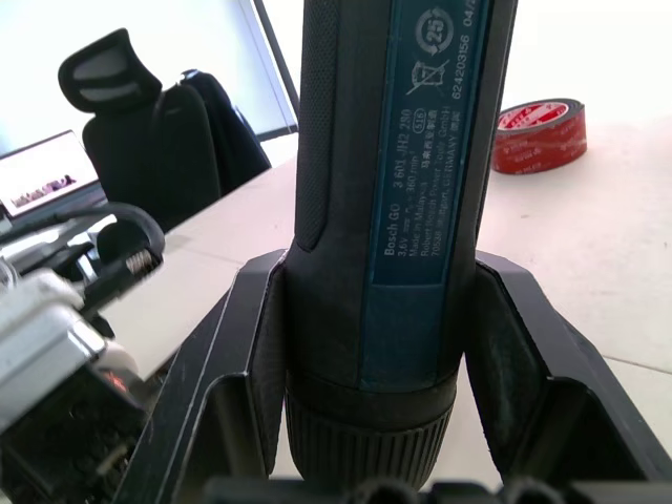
Q1. does the spot at pixel (195,95) sit closer to the lens than the spot at pixel (382,356) does
Options: No | Yes
A1. No

Q2. does the spot at pixel (281,332) sit closer to the lens than the spot at pixel (57,295) does
Options: Yes | No
A2. Yes

Q3. Under 10 cm from the camera, the spot at pixel (225,404)?
Options: No | Yes
A3. Yes

Q4. Please determine how far apart the spot at pixel (281,332) and the spot at pixel (225,404) are.
Options: 1.1 cm | 2.3 cm
A4. 2.3 cm

Q5. Tell me the distance between the camera and the spot at pixel (381,298).
Options: 7.0 cm | 2.1 cm | 3.8 cm
A5. 7.0 cm

Q6. Find the distance between the spot at pixel (345,260) and the camera.
Options: 1.5 cm | 6.9 cm | 3.2 cm
A6. 6.9 cm

